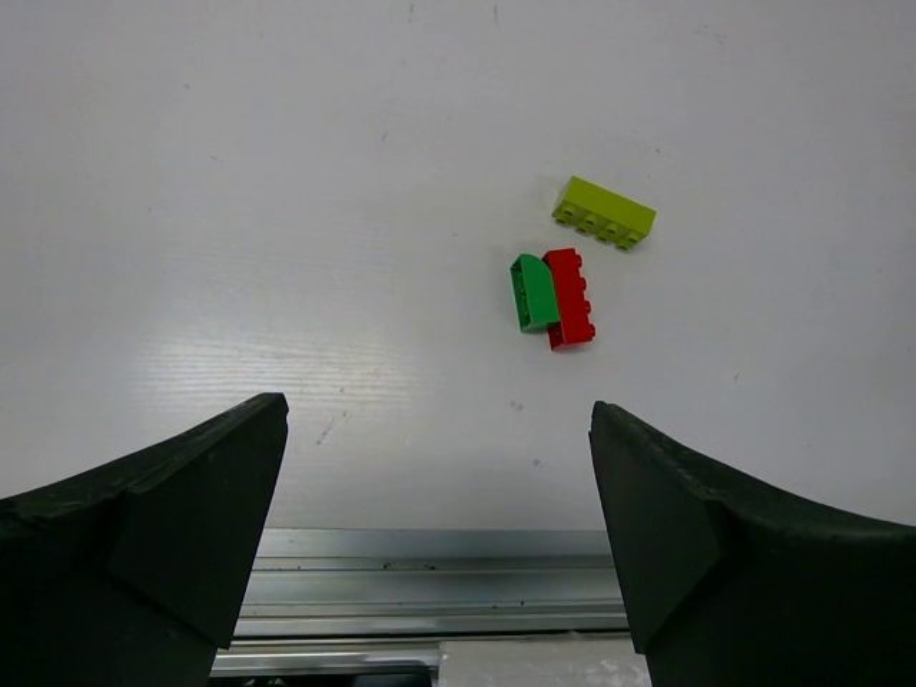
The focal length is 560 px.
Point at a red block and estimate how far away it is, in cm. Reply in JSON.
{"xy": [574, 329], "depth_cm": 36.2}
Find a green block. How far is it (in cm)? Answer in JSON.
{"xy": [598, 213], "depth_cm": 37.6}
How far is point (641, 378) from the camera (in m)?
0.40
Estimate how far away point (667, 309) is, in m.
0.41
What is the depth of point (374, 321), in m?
0.38
